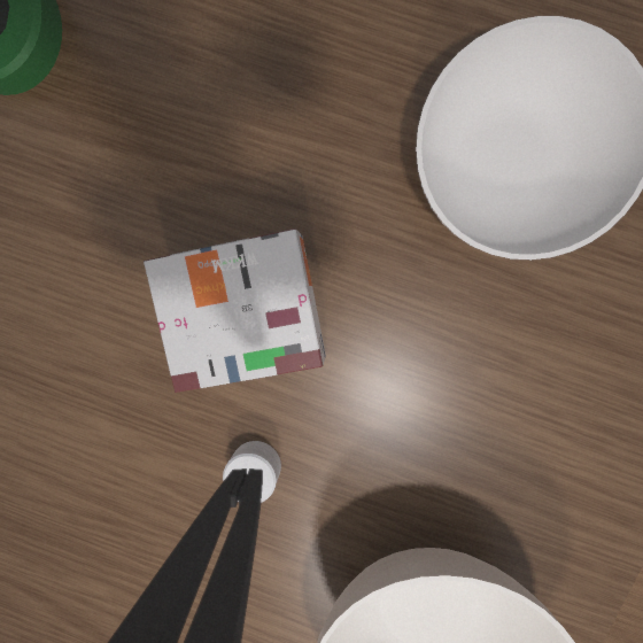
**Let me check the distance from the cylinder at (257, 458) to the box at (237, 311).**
10.6 centimeters

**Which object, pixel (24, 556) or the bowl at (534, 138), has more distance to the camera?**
Pixel (24, 556)

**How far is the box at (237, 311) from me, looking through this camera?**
22.4 centimeters

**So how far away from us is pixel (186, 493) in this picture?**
28.0 centimeters

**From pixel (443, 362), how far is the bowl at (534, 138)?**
16.0 centimeters

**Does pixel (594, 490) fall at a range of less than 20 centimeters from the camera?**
Nope

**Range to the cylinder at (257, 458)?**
24.8 centimeters

